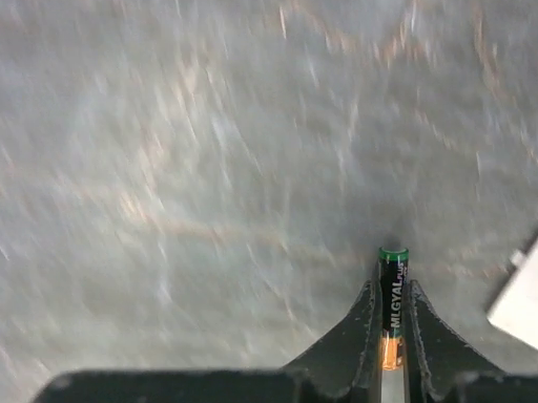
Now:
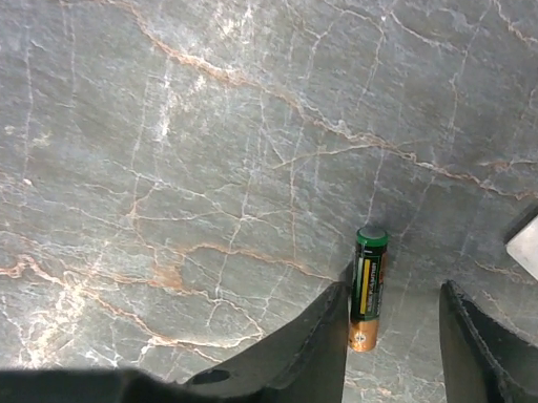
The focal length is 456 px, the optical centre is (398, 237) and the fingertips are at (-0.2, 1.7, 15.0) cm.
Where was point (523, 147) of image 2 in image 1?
[481, 232]
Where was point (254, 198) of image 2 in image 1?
[256, 330]
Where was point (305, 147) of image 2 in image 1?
[295, 276]
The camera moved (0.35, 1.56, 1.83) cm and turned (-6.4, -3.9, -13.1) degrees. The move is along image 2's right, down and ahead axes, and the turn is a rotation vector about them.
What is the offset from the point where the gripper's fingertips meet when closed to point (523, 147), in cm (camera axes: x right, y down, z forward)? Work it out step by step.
In image 1: (481, 232)
Lens distortion: small
Without the rotation = (481, 232) rotated by (6.4, 3.9, 13.1) degrees = (519, 204)
Disparity in y = 204 - 147 = 57 px
Pixels from centre = 204 - 237 = -33 px
Depth = (focal length * move down - pixels from centre * move ahead) / disparity = (456 * 1.56 - (-33) * 1.83) / 57 = (711.36 - (-60.39)) / 57 = 771.75 / 57 = 13.5 cm
Right of the camera = (x - centre x) * depth / focal length = (523 - 398) * 13.5 / 456 = 3.7 cm
Down from the camera = (y - centre y) * depth / focal length = (147 - 237) * 13.5 / 456 = -2.7 cm
Offset = (right, down, depth) - fingertips = (3.7, -2.7, 13.5) - (-0.2, 1.7, 15.0) = (3.9, -4.4, -1.5) cm
Is that point where the fingertips would close? no
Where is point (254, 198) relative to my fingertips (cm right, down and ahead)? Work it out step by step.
In image 1: (256, 330)
Lens distortion: small
Without the rotation = (256, 330) rotated by (6.4, 3.9, 13.1) degrees = (280, 247)
Disparity in y = 247 - 198 = 49 px
Pixels from centre = 247 - 237 = 10 px
Depth = (focal length * move down - pixels from centre * move ahead) / disparity = (456 * 1.56 - 10 * 1.83) / 49 = (711.36 - 18.3) / 49 = 693.06 / 49 = 14.1 cm
Right of the camera = (x - centre x) * depth / focal length = (254 - 398) * 14.1 / 456 = -4.5 cm
Down from the camera = (y - centre y) * depth / focal length = (198 - 237) * 14.1 / 456 = -1.2 cm
Offset = (right, down, depth) - fingertips = (-4.5, -1.2, 14.1) - (-0.2, 1.7, 15.0) = (-4.3, -2.9, -0.9) cm
Is that point where the fingertips would close? no
